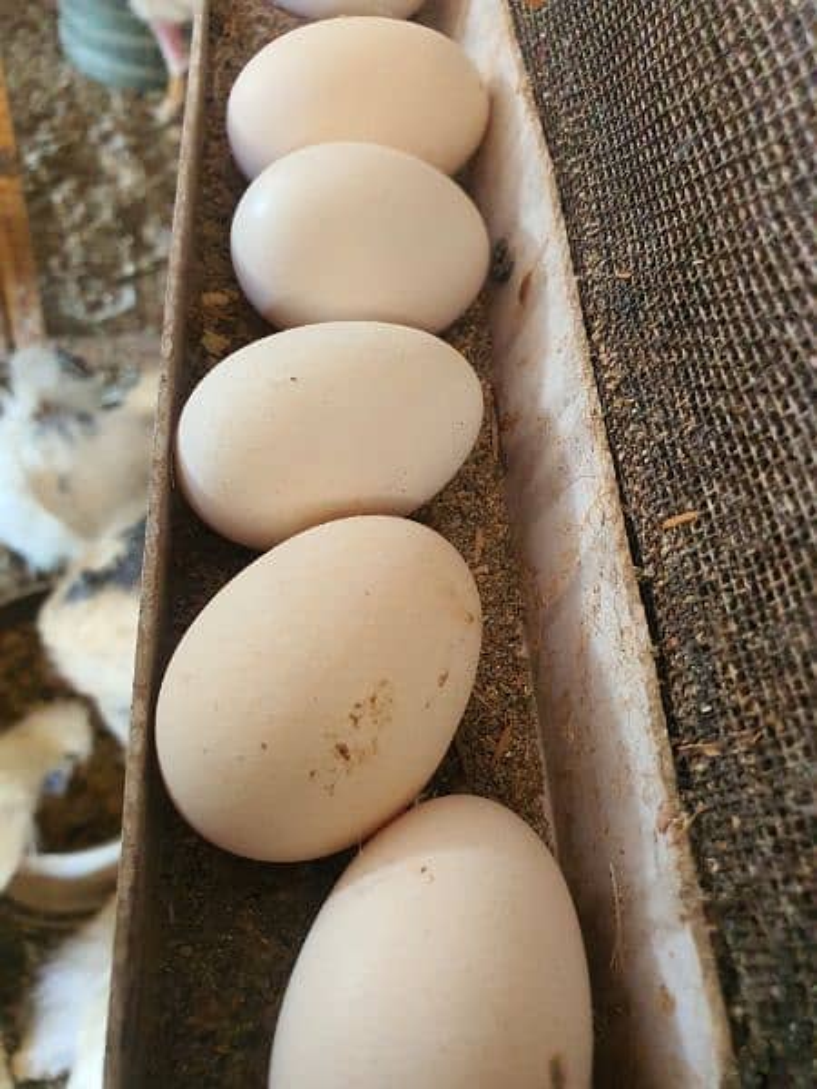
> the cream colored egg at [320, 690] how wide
approx. 4.2 cm
